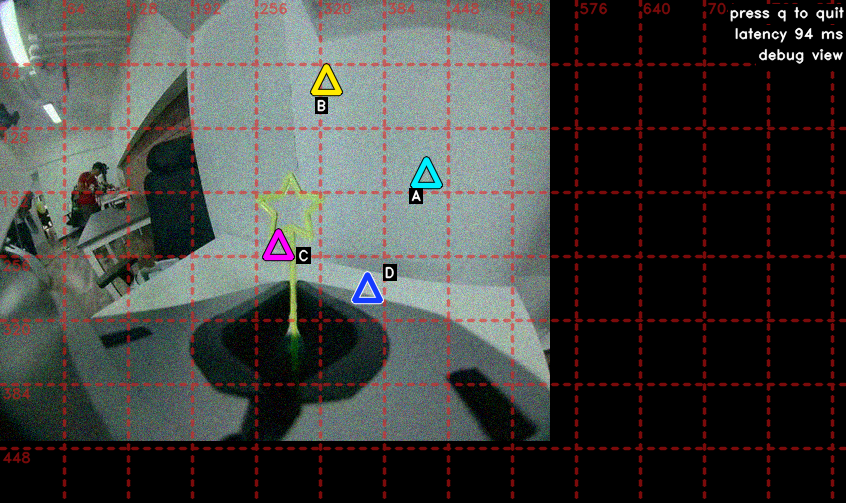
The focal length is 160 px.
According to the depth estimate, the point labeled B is 31.6 centimeters from the camera.
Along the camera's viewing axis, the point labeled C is 41.4 centimeters out.
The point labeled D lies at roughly 25.8 centimeters from the camera.
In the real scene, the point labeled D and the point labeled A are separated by 31.1 centimeters, point to point.
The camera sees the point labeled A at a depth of 27.3 centimeters.
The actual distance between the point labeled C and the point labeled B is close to 46.5 centimeters.
